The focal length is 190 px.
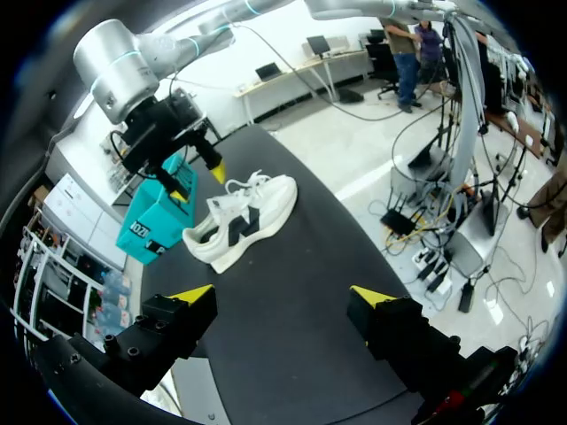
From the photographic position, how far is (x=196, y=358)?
0.283 meters

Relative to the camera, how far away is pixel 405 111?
5.858 feet

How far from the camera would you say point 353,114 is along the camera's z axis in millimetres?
2128

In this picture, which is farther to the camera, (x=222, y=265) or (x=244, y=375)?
(x=222, y=265)

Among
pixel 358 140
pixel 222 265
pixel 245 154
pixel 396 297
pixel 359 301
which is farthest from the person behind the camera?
pixel 358 140

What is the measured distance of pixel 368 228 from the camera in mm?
1058

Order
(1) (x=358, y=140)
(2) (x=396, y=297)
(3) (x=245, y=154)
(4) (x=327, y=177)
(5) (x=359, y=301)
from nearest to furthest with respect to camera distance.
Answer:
(5) (x=359, y=301) → (2) (x=396, y=297) → (3) (x=245, y=154) → (4) (x=327, y=177) → (1) (x=358, y=140)

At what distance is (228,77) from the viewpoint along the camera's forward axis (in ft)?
7.471

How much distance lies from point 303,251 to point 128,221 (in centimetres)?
70.4

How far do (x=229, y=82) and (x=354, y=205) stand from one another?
2721mm

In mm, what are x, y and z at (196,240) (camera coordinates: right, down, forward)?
(-192, 51, 383)

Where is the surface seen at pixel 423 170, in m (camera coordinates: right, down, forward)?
(0.793, -0.265, 0.816)

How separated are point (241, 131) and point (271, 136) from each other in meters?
0.312

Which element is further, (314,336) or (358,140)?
(358,140)

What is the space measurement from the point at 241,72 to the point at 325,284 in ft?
10.593

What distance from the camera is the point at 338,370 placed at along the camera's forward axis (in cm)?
20.5

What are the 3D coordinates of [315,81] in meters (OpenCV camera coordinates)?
(0.615, -2.520, 2.780)

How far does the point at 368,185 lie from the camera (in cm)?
130.6

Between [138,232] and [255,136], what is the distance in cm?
64.3

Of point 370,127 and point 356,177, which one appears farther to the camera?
point 370,127

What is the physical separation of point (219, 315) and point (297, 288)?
0.592ft

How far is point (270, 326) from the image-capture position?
11.58 inches

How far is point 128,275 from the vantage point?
6.580 feet
